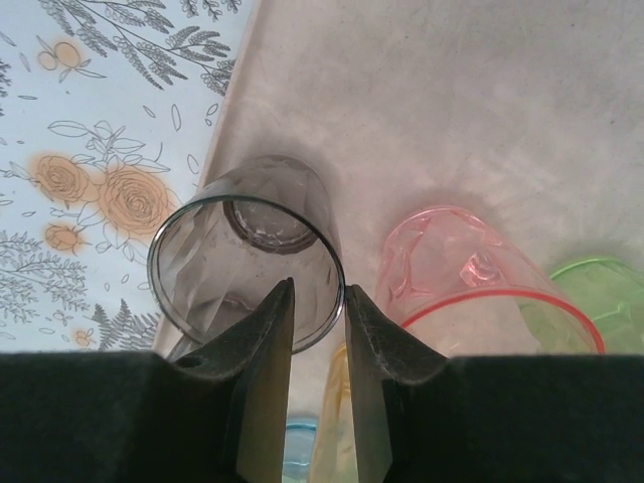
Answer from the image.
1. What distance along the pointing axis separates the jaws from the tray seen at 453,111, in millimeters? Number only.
85
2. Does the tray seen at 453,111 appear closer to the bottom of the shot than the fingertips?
no
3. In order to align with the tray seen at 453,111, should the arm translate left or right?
right
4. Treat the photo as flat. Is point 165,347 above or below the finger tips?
below
